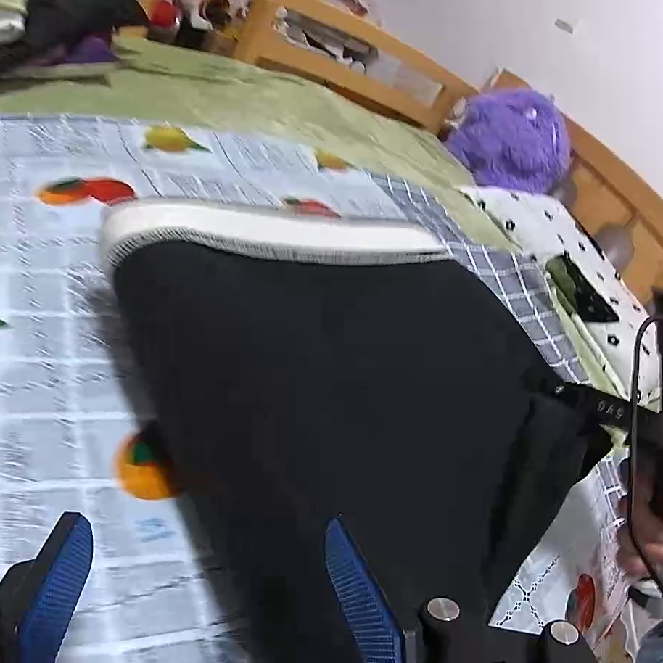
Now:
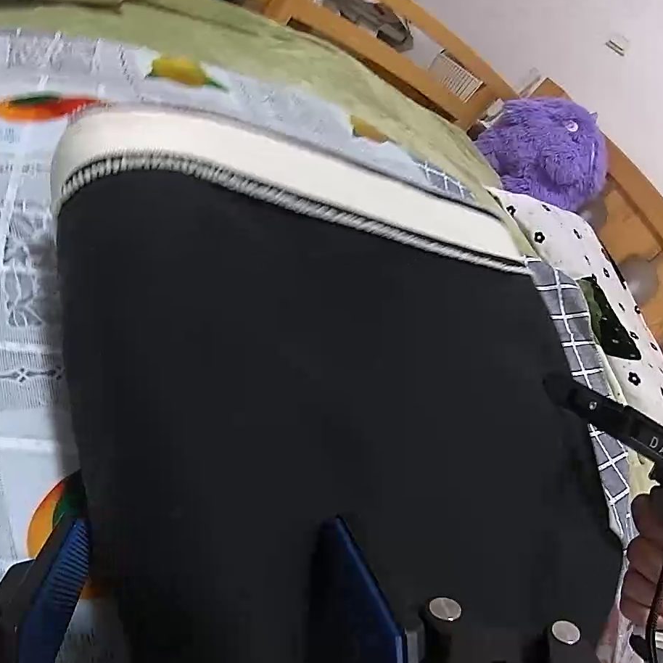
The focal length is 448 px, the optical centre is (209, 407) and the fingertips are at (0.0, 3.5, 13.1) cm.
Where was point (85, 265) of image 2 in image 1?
[139, 317]
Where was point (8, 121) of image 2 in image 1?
[51, 204]
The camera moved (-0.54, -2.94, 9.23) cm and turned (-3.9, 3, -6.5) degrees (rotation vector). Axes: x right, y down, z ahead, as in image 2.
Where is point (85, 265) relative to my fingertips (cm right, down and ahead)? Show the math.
In image 1: (139, 317)
Lens distortion: too large to triangulate
Depth by eye ≈ 11.9 cm
Right of the camera ≈ -3.5 cm
Down from the camera ≈ -4.0 cm
From the fingertips = (right, down, depth) - fingertips = (-3.5, -4.0, 11.9) - (0.0, 3.5, 13.1) = (-3.5, -7.5, -1.2) cm
Between the fingers? no
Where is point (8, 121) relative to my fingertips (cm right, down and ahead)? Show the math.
In image 1: (51, 204)
Lens distortion: too large to triangulate
Depth by eye ≈ 19.6 cm
Right of the camera ≈ -11.4 cm
Down from the camera ≈ -16.2 cm
From the fingertips = (right, down, depth) - fingertips = (-11.4, -16.2, 19.6) - (0.0, 3.5, 13.1) = (-11.4, -19.7, 6.5) cm
Between the fingers? no
